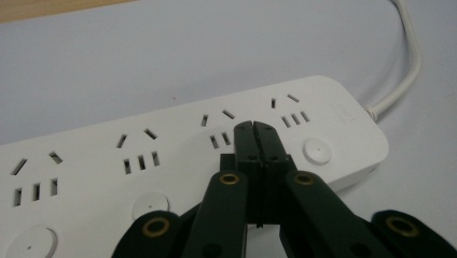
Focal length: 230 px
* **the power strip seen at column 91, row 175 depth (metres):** 0.102
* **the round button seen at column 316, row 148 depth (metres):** 0.120
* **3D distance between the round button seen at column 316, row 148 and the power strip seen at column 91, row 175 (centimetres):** 10.7
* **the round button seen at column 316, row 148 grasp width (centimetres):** 1.4
